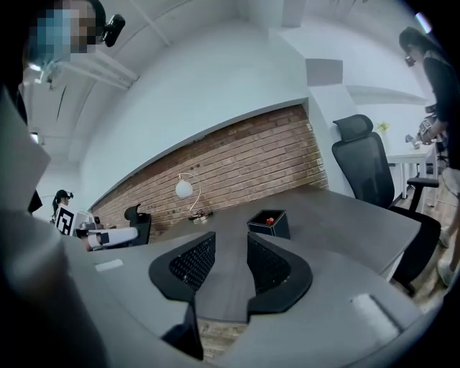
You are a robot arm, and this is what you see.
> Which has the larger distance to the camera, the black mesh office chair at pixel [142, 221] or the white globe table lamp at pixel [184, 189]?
black mesh office chair
